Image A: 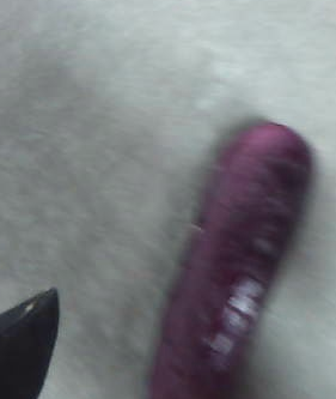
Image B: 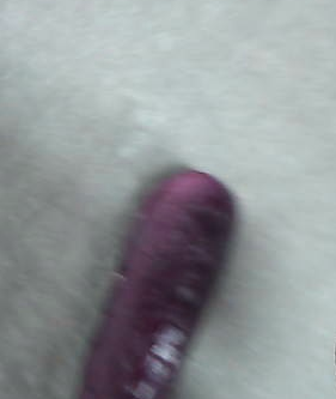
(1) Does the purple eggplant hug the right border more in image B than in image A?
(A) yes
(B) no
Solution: B
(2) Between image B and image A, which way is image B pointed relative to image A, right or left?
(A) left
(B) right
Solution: B
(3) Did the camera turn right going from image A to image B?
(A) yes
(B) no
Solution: A
